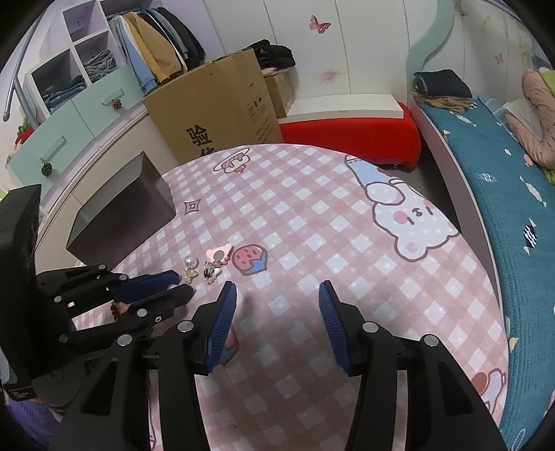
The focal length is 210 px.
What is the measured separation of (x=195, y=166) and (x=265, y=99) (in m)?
0.762

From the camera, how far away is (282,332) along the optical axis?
0.410 ft

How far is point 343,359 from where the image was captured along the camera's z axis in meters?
0.069

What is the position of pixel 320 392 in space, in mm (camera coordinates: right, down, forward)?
(24, 91, 96)

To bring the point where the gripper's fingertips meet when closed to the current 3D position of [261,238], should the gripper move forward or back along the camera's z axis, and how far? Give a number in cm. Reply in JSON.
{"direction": "forward", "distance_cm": 4.6}

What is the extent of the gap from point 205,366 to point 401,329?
0.354ft

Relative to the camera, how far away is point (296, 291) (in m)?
0.140

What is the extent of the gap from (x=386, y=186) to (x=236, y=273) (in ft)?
0.485

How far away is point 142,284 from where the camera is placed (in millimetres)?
140

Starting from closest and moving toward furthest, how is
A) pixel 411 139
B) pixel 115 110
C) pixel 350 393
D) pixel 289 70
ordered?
1. pixel 350 393
2. pixel 115 110
3. pixel 411 139
4. pixel 289 70

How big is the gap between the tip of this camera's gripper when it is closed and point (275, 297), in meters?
0.015

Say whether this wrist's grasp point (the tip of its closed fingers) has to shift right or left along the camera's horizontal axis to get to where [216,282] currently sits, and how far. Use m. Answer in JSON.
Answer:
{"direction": "left", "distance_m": 0.050}

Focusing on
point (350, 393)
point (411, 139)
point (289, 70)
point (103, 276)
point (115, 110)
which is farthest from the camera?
point (289, 70)

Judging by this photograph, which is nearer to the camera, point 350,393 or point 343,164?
point 350,393

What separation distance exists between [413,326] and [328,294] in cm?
6.2

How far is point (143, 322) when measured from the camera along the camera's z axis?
0.346 ft

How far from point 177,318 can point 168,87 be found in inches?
33.24

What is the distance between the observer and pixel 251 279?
0.507 ft

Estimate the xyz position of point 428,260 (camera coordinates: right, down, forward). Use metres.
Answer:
(0.104, 0.019, 0.122)

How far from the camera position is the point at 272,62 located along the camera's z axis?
0.856 m

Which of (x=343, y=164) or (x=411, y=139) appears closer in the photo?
(x=343, y=164)

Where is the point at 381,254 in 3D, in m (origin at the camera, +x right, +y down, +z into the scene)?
(0.072, 0.015, 0.137)

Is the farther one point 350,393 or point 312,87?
point 312,87

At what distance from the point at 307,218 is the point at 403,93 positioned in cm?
140.0

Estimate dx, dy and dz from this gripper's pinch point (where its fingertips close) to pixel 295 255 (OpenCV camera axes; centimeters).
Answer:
(1.2, -1.9, 2.8)

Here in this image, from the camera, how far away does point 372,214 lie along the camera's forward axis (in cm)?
15.9

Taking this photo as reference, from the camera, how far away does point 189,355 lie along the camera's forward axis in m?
0.064
